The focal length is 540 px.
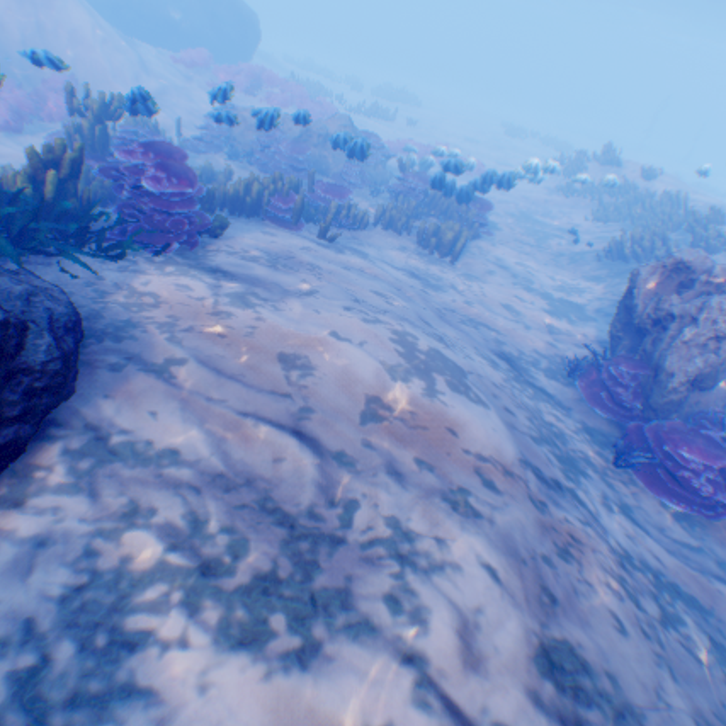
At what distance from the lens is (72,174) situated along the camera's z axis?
22.4 feet

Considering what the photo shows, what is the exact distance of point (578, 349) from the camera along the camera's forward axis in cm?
1093

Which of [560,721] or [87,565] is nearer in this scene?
[87,565]

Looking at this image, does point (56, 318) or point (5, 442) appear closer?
point (5, 442)

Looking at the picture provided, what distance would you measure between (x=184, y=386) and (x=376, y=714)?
259 cm

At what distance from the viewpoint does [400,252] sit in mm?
12713

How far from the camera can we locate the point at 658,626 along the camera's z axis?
4992 millimetres

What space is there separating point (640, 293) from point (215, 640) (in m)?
8.38

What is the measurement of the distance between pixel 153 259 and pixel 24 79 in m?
14.1

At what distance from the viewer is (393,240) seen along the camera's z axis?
1333 centimetres

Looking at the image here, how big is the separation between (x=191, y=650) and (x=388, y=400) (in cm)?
266

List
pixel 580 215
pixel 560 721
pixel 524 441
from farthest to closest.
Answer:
pixel 580 215, pixel 524 441, pixel 560 721

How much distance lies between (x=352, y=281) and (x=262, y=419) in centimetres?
419

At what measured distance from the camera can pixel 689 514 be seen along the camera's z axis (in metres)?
7.49

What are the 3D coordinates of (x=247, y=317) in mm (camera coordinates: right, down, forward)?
(-1214, -504, 5608)

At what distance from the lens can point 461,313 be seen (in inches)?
408

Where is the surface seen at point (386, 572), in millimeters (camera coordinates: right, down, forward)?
(138, 1263, 3544)

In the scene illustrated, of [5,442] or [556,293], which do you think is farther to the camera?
[556,293]

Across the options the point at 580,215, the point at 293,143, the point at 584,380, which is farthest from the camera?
the point at 580,215

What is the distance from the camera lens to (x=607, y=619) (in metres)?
4.35

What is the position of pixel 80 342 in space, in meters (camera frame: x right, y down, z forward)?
(-2.41, -0.19, 4.55)

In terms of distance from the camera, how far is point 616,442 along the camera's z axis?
8.35 metres

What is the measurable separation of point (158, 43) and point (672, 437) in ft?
92.6
